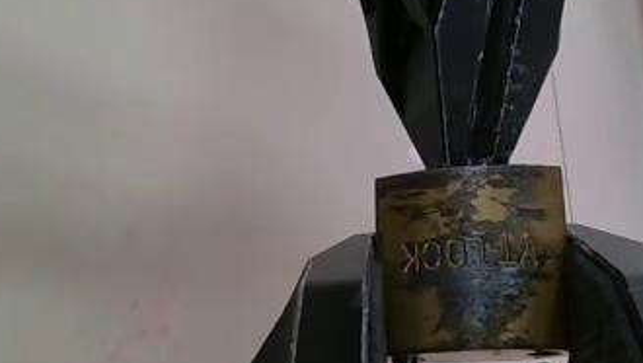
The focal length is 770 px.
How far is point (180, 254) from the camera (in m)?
0.16
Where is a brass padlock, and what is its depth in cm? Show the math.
Location: (472, 283)
Edge pixels: (469, 169), (474, 351)
Size in pixels = sqrt((474 - 469)^2 + (351 - 169)^2) = 182 px
Actual size ≈ 2.1 cm
Depth = focal length * actual size / size in pixels = 770 * 2.1 / 182 = 8.9 cm
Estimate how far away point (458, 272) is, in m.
0.09
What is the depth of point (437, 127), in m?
0.10
